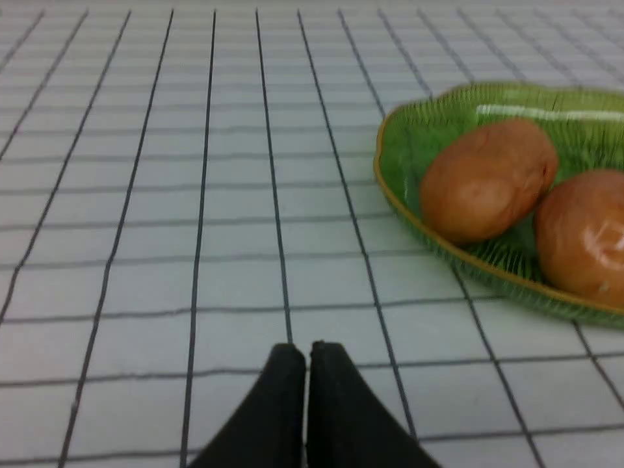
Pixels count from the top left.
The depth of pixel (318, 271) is 0.330 metres.
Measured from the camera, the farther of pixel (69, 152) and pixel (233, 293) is pixel (69, 152).
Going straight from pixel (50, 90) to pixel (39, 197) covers 0.158 metres.
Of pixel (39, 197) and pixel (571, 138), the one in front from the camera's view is pixel (39, 197).
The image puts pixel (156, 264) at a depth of 0.327 metres.
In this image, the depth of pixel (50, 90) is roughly 0.486 metres.
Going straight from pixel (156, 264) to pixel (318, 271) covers 0.091 metres.
